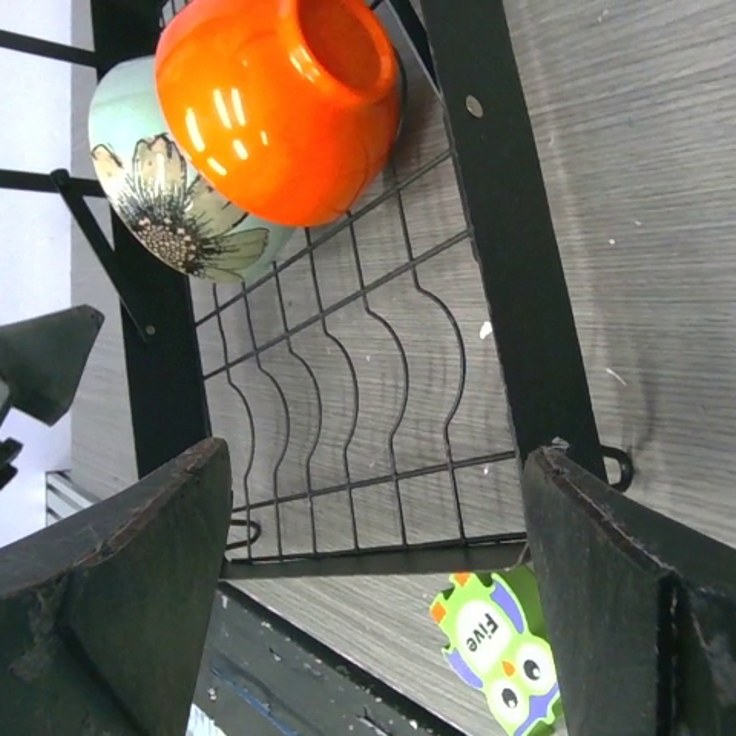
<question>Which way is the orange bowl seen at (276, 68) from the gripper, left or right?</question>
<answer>I'm going with left.</answer>
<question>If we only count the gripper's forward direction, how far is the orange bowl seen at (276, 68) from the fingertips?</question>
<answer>I'd say 170 mm.</answer>
